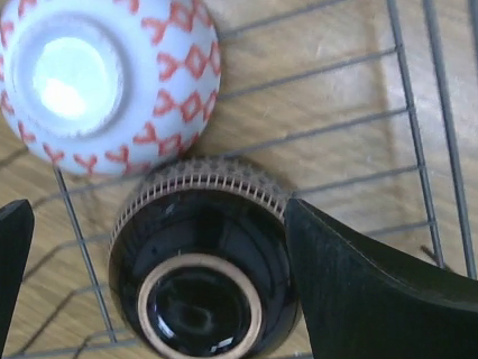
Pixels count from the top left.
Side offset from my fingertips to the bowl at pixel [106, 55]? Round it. Left: 2 cm.
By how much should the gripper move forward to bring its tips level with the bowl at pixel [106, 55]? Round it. 6 cm.
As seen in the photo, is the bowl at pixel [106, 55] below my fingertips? No.
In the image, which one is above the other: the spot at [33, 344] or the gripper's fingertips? The gripper's fingertips.
